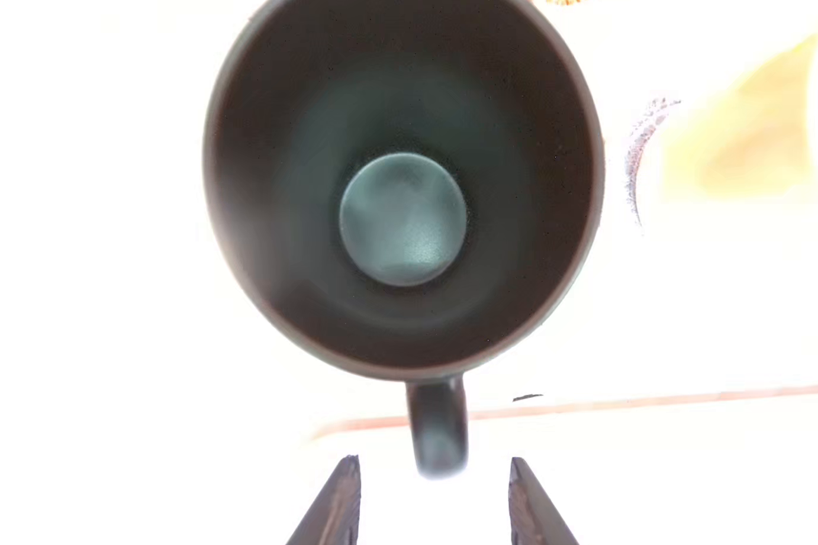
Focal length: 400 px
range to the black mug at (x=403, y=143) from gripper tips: 12.3 cm
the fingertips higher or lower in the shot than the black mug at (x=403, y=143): lower
